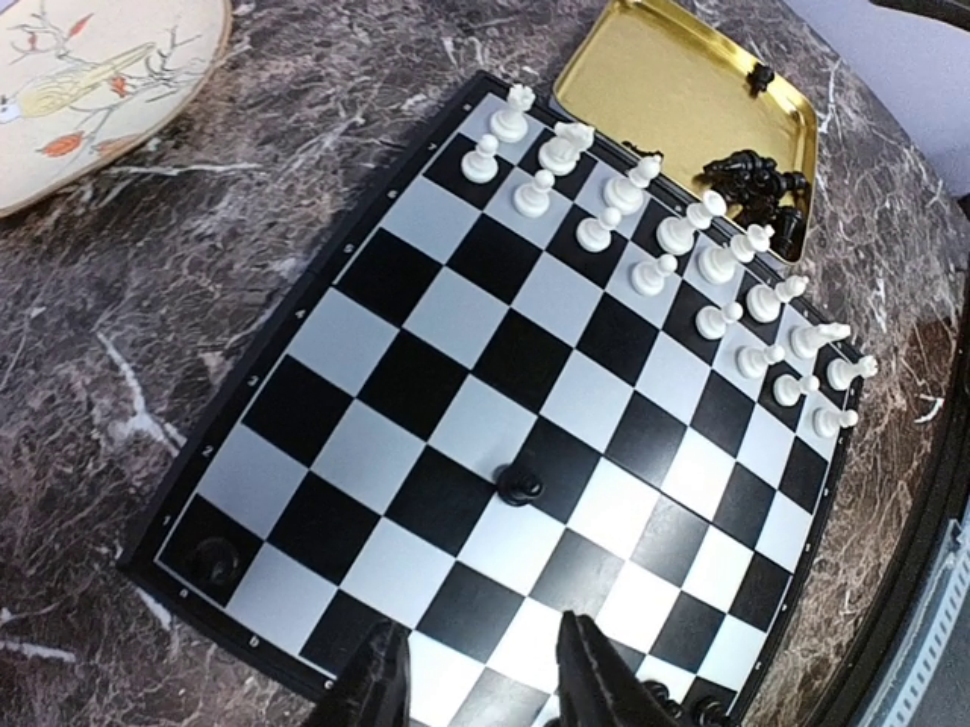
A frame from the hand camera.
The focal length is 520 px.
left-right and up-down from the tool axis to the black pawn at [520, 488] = 15 mm to the right, 32 mm down.
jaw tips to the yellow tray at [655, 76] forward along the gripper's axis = 275 mm.
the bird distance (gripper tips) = 328 mm.
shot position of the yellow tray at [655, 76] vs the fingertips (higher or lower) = Higher.
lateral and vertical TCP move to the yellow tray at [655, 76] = 114 mm to the right, 141 mm up.
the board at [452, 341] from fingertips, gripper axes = 11 mm to the left, 13 mm up, 126 mm forward.
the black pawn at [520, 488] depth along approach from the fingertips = 92 mm.
